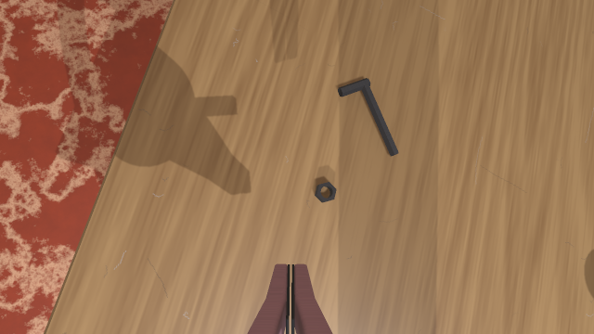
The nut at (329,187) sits 0.245 meters from the camera.
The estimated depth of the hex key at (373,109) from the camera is 0.260 meters.
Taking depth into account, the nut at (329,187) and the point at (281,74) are 0.090 meters apart.
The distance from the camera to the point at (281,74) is 0.255 meters.
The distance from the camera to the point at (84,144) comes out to 1.095 meters.
